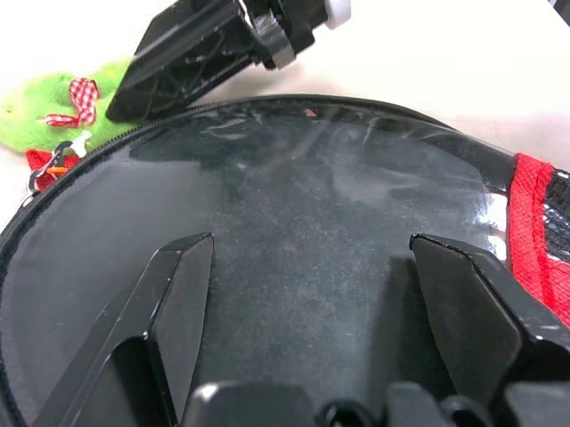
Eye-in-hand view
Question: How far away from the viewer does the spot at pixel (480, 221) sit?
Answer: 115 millimeters, roughly.

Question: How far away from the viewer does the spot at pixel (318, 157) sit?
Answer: 140 millimeters, roughly.

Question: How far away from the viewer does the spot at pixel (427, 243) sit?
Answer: 97 millimeters, roughly.

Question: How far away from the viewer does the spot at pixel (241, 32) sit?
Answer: 142 millimeters, roughly.

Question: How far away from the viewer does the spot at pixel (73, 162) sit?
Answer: 150 millimeters, roughly.

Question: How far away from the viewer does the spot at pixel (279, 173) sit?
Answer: 134 millimeters, roughly.

